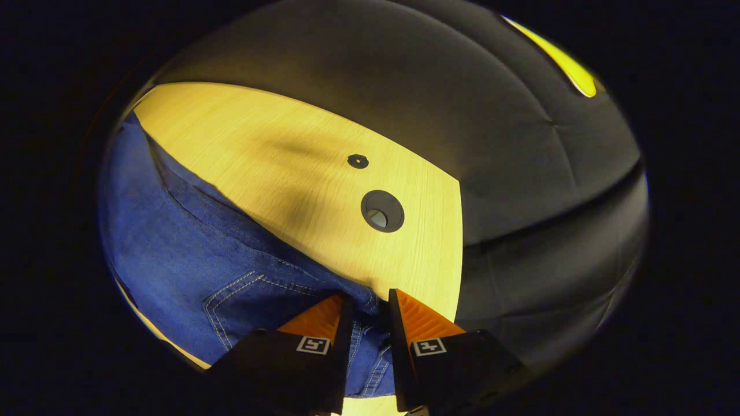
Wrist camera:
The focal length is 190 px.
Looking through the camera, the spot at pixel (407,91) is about 17.4 centimetres away.
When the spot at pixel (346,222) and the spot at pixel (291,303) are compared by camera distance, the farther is the spot at pixel (346,222).
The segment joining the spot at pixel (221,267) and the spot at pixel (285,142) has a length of 16.6 centimetres.
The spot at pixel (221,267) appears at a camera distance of 10.5 centimetres.
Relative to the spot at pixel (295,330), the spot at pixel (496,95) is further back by 5.4 centimetres.
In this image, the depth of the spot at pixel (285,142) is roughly 18.8 centimetres.
